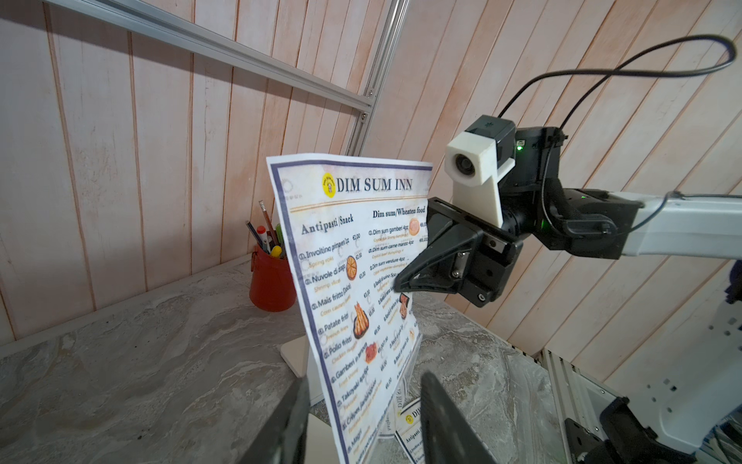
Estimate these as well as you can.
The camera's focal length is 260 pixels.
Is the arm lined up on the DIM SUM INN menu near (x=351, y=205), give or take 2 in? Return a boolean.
true
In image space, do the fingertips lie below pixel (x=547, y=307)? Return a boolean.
True.
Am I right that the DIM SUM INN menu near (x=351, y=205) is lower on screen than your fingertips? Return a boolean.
False.
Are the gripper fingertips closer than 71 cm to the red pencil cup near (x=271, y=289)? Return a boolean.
true
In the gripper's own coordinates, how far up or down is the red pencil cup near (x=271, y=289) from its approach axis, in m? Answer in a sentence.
The up/down move of the end effector in its own frame that lines it up with the red pencil cup near (x=271, y=289) is 0.202 m down.
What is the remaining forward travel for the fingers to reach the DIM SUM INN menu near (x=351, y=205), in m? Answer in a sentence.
Moving straight along its axis, the tool tip reaches the level of the DIM SUM INN menu near (x=351, y=205) after 0.091 m.
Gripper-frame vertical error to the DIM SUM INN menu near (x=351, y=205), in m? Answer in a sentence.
The up/down offset of the DIM SUM INN menu near (x=351, y=205) from the tool axis, in the tool frame, is 0.031 m up.
